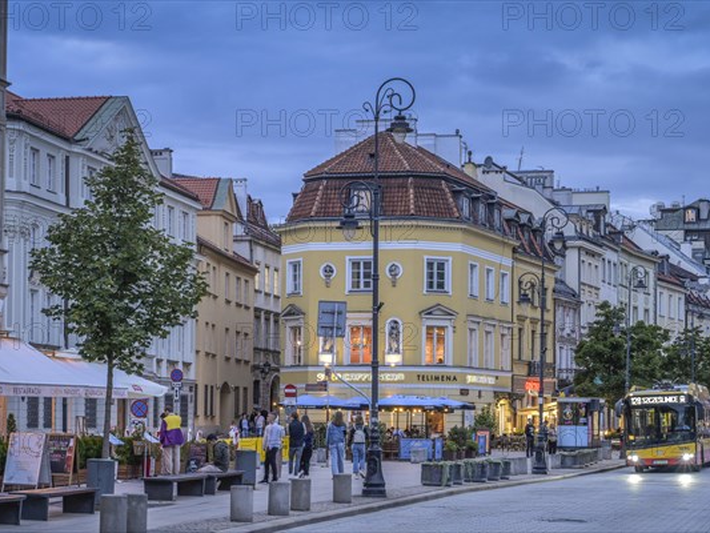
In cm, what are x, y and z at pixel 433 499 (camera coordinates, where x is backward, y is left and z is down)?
(-3630, -172, 509)

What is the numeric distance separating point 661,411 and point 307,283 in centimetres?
2550

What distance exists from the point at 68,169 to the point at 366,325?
2324 cm

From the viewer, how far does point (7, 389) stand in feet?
100.0

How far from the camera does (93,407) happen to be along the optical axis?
57907 mm

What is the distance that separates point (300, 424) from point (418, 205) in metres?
36.3

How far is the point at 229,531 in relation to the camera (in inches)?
972

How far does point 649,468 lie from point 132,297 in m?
29.8

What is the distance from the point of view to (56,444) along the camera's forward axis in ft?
105

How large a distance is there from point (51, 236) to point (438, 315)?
143ft

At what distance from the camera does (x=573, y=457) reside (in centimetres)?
5761

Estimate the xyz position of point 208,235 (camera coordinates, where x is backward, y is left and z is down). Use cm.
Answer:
(-7967, 703, -150)

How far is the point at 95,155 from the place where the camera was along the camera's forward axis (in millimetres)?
58251

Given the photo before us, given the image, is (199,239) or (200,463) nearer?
(200,463)

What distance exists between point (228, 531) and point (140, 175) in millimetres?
11941

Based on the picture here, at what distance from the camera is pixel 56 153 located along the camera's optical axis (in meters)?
55.7

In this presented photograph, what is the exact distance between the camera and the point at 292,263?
79.3m

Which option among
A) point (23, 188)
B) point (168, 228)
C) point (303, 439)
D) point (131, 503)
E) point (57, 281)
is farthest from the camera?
point (168, 228)

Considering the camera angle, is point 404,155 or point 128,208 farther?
point 404,155

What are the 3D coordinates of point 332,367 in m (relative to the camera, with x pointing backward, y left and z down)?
(-76.63, 1.05, 4.64)

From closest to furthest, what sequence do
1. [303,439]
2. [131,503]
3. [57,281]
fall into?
[131,503] < [57,281] < [303,439]

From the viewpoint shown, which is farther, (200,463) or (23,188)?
(23,188)

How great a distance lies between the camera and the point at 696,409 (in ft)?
184
